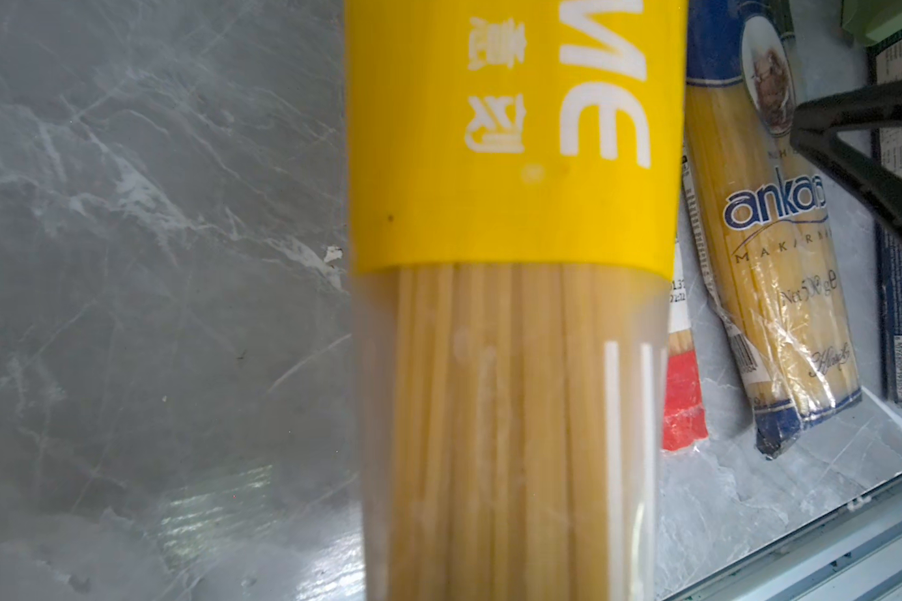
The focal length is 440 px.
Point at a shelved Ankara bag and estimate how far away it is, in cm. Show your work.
Location: (755, 189)
Opposite edges: (689, 216), (824, 190)
Span in pixels = √((824 - 689)² + (216 - 190)²) = 137 px
Physical span ≈ 7.1 cm
Distance from the camera = focal length · physical span / span in pixels = 440 · 7.1 / 137 = 22.8 cm
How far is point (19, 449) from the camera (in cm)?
15.1
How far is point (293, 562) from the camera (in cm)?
17.8
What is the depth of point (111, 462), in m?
0.16
